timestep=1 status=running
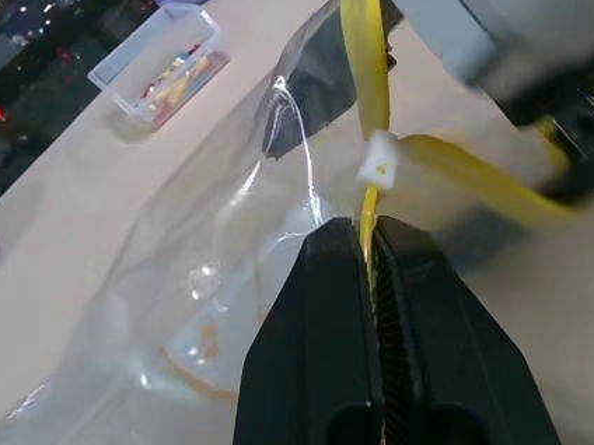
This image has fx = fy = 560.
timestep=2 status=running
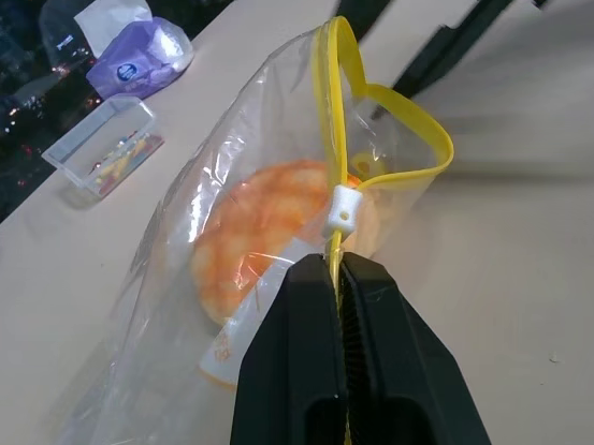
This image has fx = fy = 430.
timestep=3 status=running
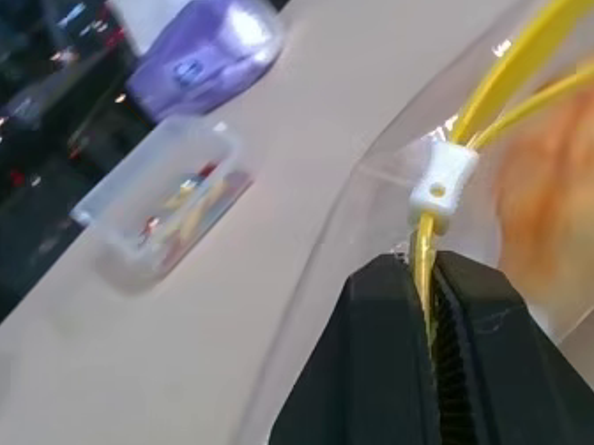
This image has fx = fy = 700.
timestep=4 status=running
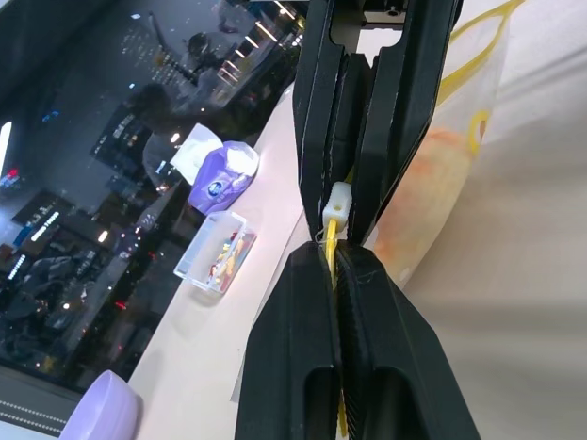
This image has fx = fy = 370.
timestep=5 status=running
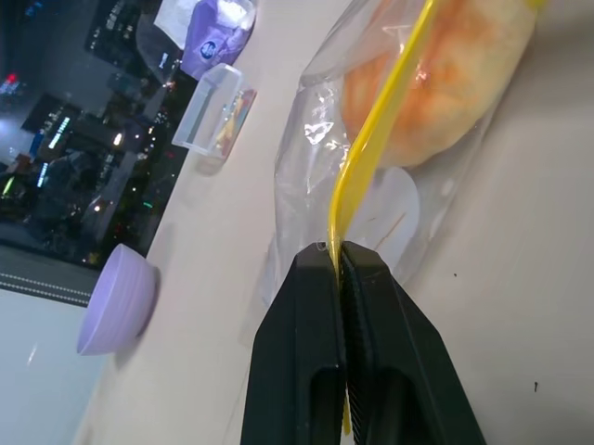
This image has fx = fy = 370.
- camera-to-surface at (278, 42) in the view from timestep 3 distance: 65.1 centimeters
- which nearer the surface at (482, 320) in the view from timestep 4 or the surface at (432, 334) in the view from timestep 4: the surface at (432, 334) in the view from timestep 4
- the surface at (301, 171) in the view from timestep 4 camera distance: 9.8 centimeters
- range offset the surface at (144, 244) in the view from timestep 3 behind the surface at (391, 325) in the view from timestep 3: 37.8 centimeters
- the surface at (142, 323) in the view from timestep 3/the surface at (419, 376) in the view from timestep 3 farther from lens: the surface at (142, 323) in the view from timestep 3
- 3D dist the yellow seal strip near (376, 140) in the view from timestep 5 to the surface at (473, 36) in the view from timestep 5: 6.3 centimeters
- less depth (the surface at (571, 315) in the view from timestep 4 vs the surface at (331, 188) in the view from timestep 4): the surface at (331, 188) in the view from timestep 4
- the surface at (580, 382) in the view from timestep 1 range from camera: 14.8 centimeters
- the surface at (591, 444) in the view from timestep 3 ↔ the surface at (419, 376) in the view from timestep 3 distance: 1.7 centimeters
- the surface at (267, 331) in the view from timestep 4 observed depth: 6.7 centimeters
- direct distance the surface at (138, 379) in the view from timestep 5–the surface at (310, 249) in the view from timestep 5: 42.5 centimeters
